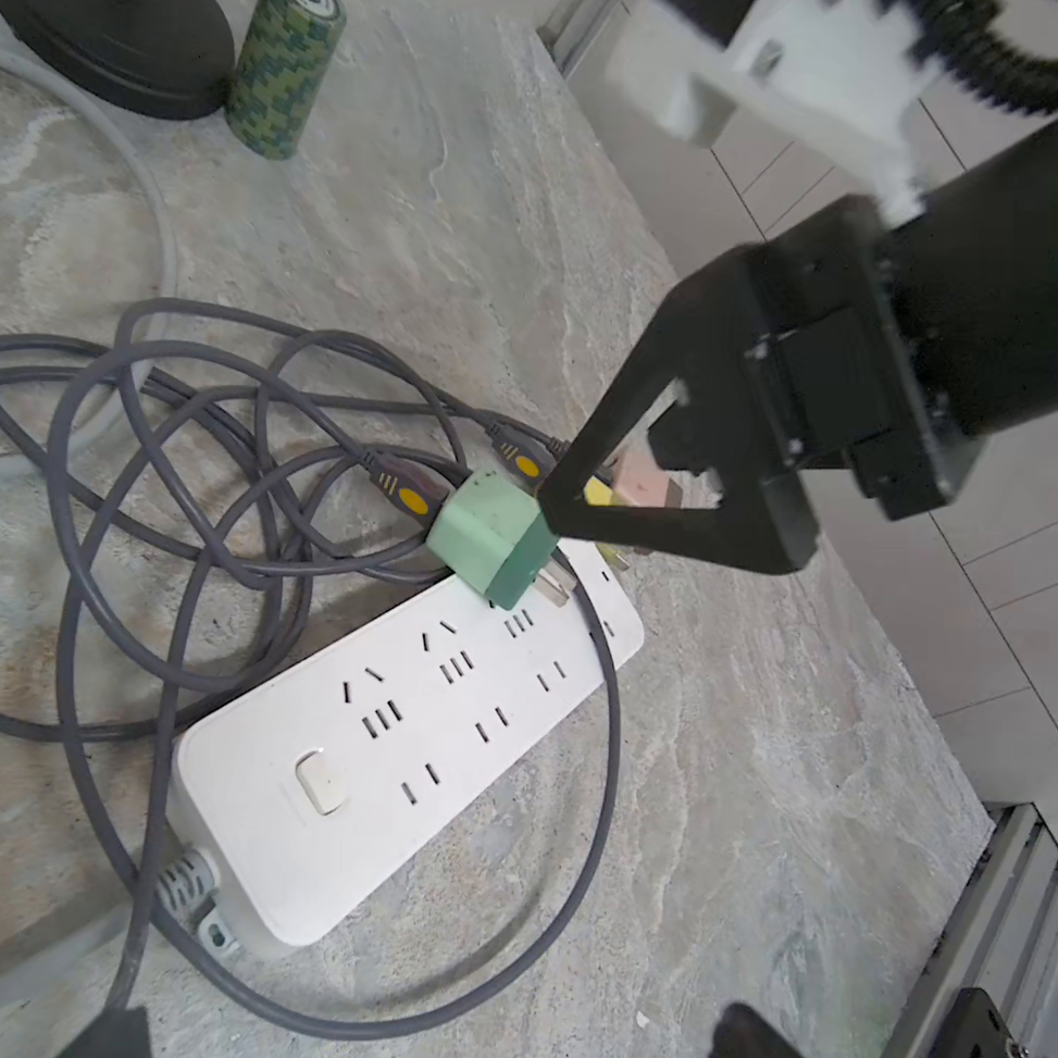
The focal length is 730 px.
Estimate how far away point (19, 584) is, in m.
0.233
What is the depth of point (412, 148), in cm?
45.0
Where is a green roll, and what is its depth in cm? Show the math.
Pixel: (294, 29)
Edges: (243, 47), (324, 72)
Size in pixels = sqrt((324 - 243)**2 + (72 - 47)**2) = 85 px
Actual size ~ 4.0 cm
Distance from the camera = focal length * actual size / size in pixels = 730 * 4.0 / 85 = 34.4 cm
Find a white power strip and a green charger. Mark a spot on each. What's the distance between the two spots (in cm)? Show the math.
White power strip: pixel (330, 772), depth ~ 23.0 cm
Green charger: pixel (489, 533), depth ~ 28.5 cm
Offset across the image ~ 9.4 cm
Depth offset = 28.5 - 23.0 = 5.5 cm
Distance = sqrt(offset across the image**2 + depth offset**2) = sqrt(9.4**2 + 5.5**2) = 10.9 cm
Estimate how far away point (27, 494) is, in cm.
24.5
